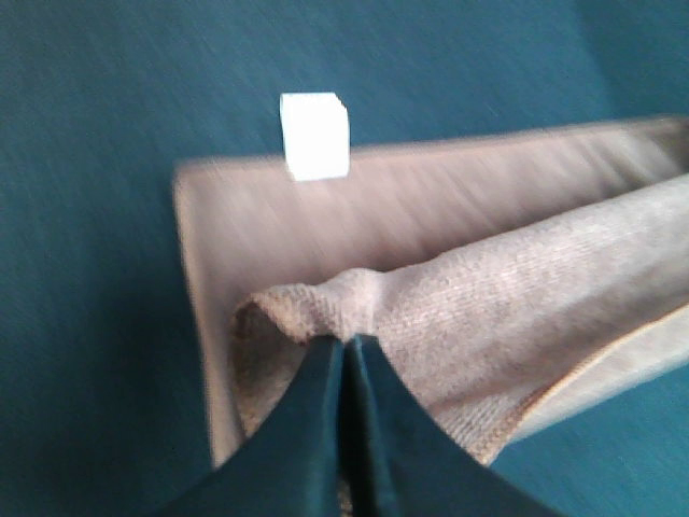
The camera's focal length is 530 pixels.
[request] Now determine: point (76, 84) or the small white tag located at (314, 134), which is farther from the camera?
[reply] Probably the small white tag located at (314, 134).
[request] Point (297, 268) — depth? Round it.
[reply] About 23 cm from the camera.
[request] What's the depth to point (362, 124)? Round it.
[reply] 27 cm or so.
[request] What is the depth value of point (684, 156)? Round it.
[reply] Roughly 36 cm.
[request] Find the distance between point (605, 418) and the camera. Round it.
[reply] 27 cm from the camera.
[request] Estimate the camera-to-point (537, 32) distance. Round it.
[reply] It's roughly 35 cm from the lens.
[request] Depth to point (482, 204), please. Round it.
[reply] I'd say 29 cm.
